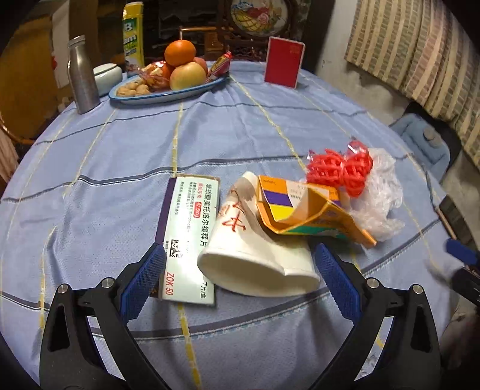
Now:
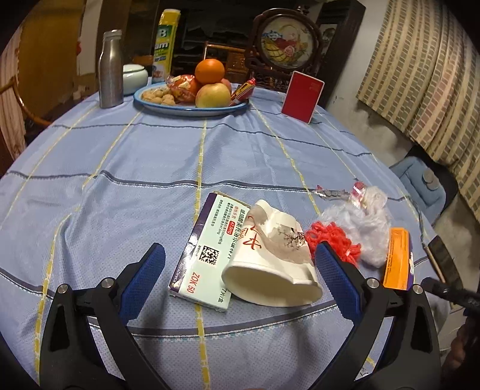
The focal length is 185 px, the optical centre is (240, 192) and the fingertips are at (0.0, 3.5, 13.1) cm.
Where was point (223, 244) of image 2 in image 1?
[191, 231]
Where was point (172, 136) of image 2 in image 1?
[148, 124]
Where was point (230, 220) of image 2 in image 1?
[195, 201]
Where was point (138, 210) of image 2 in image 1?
[117, 208]
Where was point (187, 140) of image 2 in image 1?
[163, 126]
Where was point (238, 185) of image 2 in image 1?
[217, 163]
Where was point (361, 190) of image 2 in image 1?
[358, 149]
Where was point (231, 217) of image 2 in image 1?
[196, 197]
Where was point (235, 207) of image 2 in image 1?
[199, 184]
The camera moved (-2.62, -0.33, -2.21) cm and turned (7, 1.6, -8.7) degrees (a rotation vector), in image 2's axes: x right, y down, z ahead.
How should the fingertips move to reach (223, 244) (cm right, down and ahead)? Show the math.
Match in image 1: (191, 231)
Lens distortion: small
Without the rotation = (191, 231) rotated by (-7, -1.6, 8.7) degrees = (176, 247)
Shift in x = 176 - 223 = -47 px
Pixels from centre = 176 - 240 = -64 px
Depth = (focal length * move right - pixels from centre * move ahead) / shift = (185 * (-2.62) - (-64) * (-2.21)) / (-47) = (-484.7 - 141.44) / (-47) = -626.14 / (-47) = 13.3 cm
Right of the camera ≈ -1.3 cm
Down from the camera ≈ 3.9 cm
From the fingertips = (right, down, depth) - fingertips = (-1.3, 3.9, 13.3) - (0.0, 3.5, 13.1) = (-1.3, 0.4, 0.2) cm
Between the fingers? yes
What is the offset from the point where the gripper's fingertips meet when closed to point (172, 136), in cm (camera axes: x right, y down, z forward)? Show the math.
Match in image 1: (148, 124)
Lens distortion: too large to triangulate
Depth by eye ≈ 28.9 cm
Right of the camera ≈ -11.5 cm
Down from the camera ≈ -9.5 cm
From the fingertips = (right, down, depth) - fingertips = (-11.5, -9.5, 28.9) - (0.0, 3.5, 13.1) = (-11.5, -13.0, 15.8) cm
Between the fingers? no
